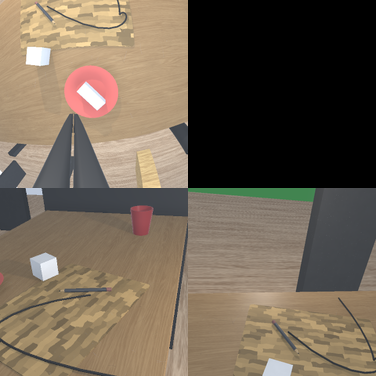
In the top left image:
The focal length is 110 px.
Query: Need the farther of pixel (128, 173) and the pencil at (44, 12) from the camera.
Result: Pixel (128, 173)
Query: What's the depth of pixel (49, 107) in this frame?
Result: Approx. 0.350 m
Query: What's the camera's distance to the block at (91, 96)?
Result: Approx. 0.287 m
Query: Estimate the camera's range to pixel (173, 37).
Result: Approx. 0.244 m
Query: Which one is less deep in the scene, pixel (32, 73) or pixel (28, 58)?
Result: Pixel (28, 58)
Query: Please report the distance between the lens and the plate at (98, 83).
Result: Approx. 0.306 m
Query: Estimate the distance that separates the plate at (98, 83) and the pencil at (44, 12).
Result: Approx. 0.273 m
Query: What is the depth value of pixel (92, 95)?
Result: Approx. 0.286 m
